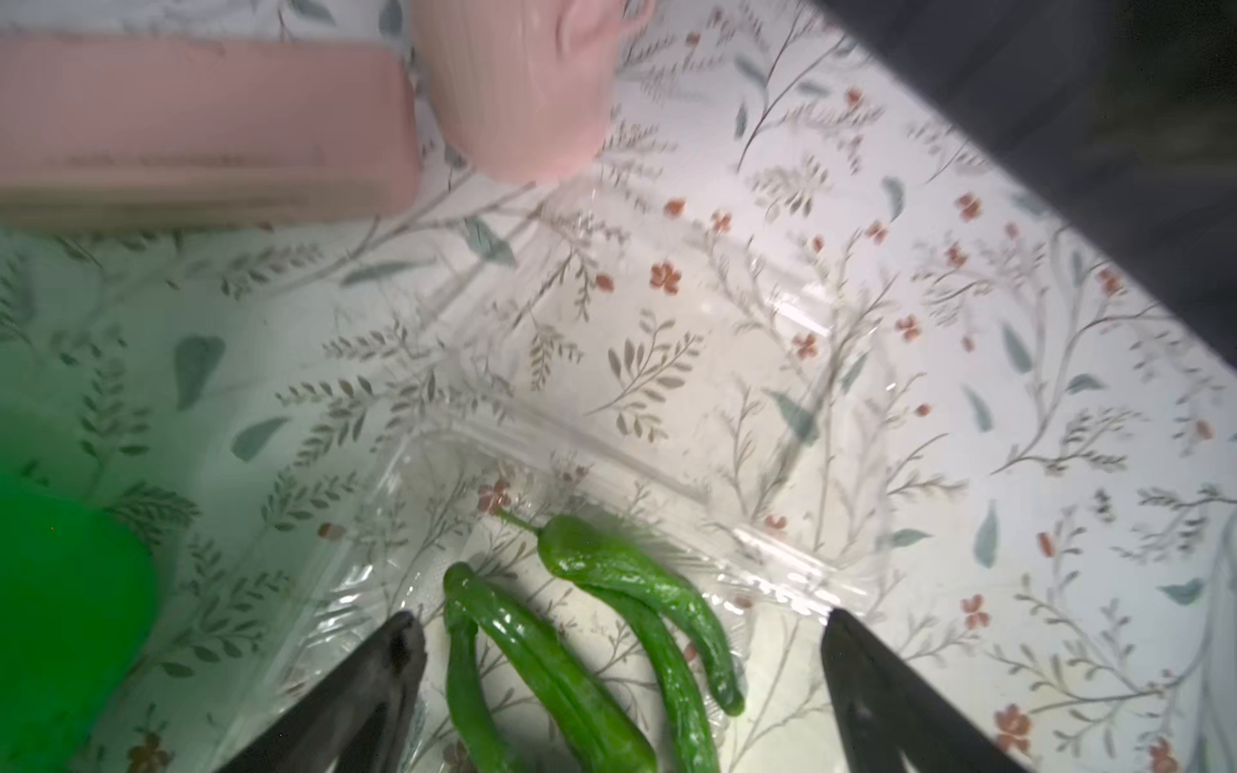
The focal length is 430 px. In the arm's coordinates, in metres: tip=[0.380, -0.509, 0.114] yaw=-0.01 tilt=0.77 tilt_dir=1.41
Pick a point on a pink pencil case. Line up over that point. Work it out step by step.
Pink pencil case: pixel (152, 133)
Going straight down, the gripper lands at: (589, 585)
Gap right in the image ≈ -0.175 m
Gap up in the image ≈ 0.158 m
Image right, in the arm's axes = (cos(yaw), sin(yaw)) = (cos(-0.01), sin(-0.01)) = (1.000, -0.010)
Image up, in the arm's axes = (-sin(yaw), cos(yaw)) = (0.010, 1.000)
Move = gap right * image right + gap up * image up = -0.175 * (1.000, -0.010) + 0.158 * (0.010, 1.000) = (-0.173, 0.160) m
New position = tip + move = (0.380, -0.509) + (-0.173, 0.160) = (0.207, -0.349) m
Length of the move = sqrt((-0.173)^2 + 0.160^2) = 0.236 m
Lined up before the move (within 0.02 m)? 0.236 >= 0.02, so no
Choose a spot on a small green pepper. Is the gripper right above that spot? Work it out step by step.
Small green pepper: pixel (603, 736)
Going straight down, the gripper lands at: (589, 585)
Gap right in the image ≈ 0.005 m
Gap up in the image ≈ -0.048 m
Image right, in the arm's axes = (cos(yaw), sin(yaw)) = (cos(-0.01), sin(-0.01)) = (1.000, -0.010)
Image up, in the arm's axes = (-sin(yaw), cos(yaw)) = (0.010, 1.000)
Move = gap right * image right + gap up * image up = 0.005 * (1.000, -0.010) + (-0.048) * (0.010, 1.000) = (0.005, -0.048) m
New position = tip + move = (0.380, -0.509) + (0.005, -0.048) = (0.385, -0.557) m
Length of the move = sqrt(0.005^2 + (-0.048)^2) = 0.048 m
Lined up (within 0.02 m)? 0.048 >= 0.02, so no
